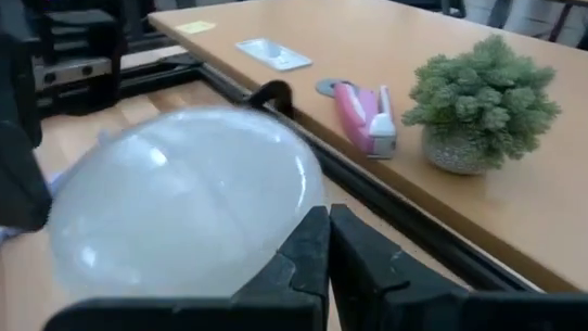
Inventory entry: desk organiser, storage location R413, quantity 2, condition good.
Input: Let me check the distance from the spot at pixel <505, 285> to the spot at pixel <339, 20>. I need it in mm. Digits only.
Output: 818
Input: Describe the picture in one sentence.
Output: A large, shiny whitish rounded object sits near dark gripper parts, beside a wooden surface holding a green potted plant, a pink and white object and a few other small items.
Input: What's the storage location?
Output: Location R413
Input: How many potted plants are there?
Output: There is one potted plant.
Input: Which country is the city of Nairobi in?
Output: Nairobi is in Kenya.
Input: The spot at pixel <519, 107> from the spot seen at <181, 203>, distance, in mm? Digits only.
Output: 312
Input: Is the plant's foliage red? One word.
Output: No
